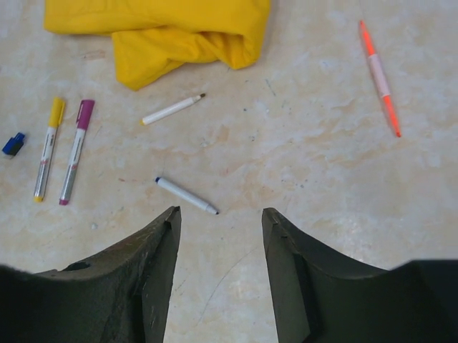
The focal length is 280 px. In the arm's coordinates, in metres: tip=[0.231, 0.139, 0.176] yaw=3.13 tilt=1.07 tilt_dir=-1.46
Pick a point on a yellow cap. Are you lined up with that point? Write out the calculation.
Yellow cap: at (59, 103)
Spot straight below the gripper: (257, 219)
Gap right in the image ~ -0.260 m
Gap up in the image ~ 0.151 m
Image right, in the arm's axes = (cos(yaw), sin(yaw)) = (cos(3.13), sin(3.13)) = (-1.000, 0.012)
Image up, in the arm's axes = (-sin(yaw), cos(yaw)) = (-0.012, -1.000)
Move = gap right * image right + gap up * image up = -0.260 * (-1.000, 0.012) + 0.151 * (-0.012, -1.000) = (0.258, -0.154) m
New position = tip + move = (0.231, 0.139) + (0.258, -0.154) = (0.489, -0.015) m
Distance to move = sqrt(0.258**2 + (-0.154)**2) = 0.300 m
Lined up (within 0.02 m)? 0.300 >= 0.02, so no
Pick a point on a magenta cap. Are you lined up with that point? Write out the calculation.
Magenta cap: at (86, 106)
Spot straight below the gripper: (257, 219)
Gap right in the image ~ -0.216 m
Gap up in the image ~ 0.144 m
Image right, in the arm's axes = (cos(yaw), sin(yaw)) = (cos(3.13), sin(3.13)) = (-1.000, 0.012)
Image up, in the arm's axes = (-sin(yaw), cos(yaw)) = (-0.012, -1.000)
Move = gap right * image right + gap up * image up = -0.216 * (-1.000, 0.012) + 0.144 * (-0.012, -1.000) = (0.214, -0.147) m
New position = tip + move = (0.231, 0.139) + (0.214, -0.147) = (0.445, -0.008) m
Distance to move = sqrt(0.214**2 + (-0.147)**2) = 0.260 m
Lined up (within 0.02 m)? 0.260 >= 0.02, so no
